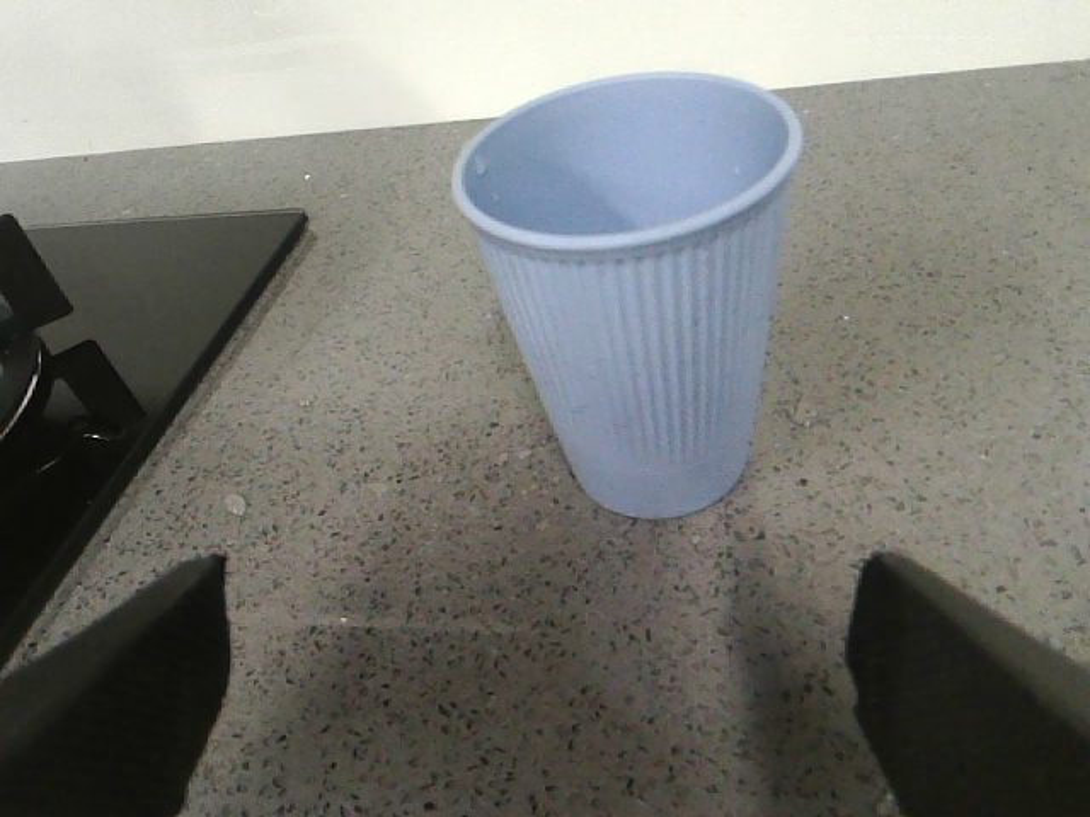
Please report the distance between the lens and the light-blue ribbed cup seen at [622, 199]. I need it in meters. 0.24 meters
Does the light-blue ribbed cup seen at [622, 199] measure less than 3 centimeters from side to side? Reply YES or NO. NO
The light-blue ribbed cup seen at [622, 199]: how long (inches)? 4 inches
